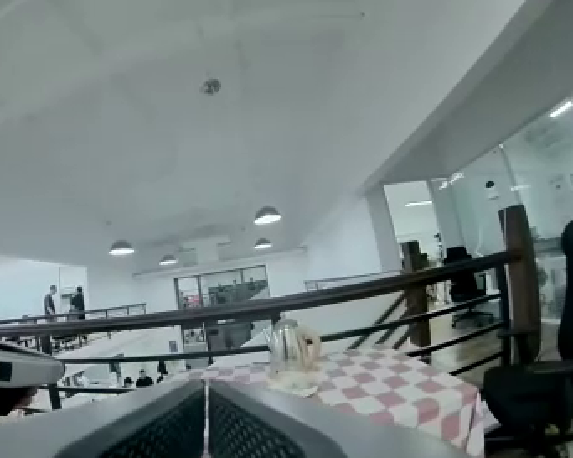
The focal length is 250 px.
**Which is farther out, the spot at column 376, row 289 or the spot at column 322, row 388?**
spot at column 376, row 289

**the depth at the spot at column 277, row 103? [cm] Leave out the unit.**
347

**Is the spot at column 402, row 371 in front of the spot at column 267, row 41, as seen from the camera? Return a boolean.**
True

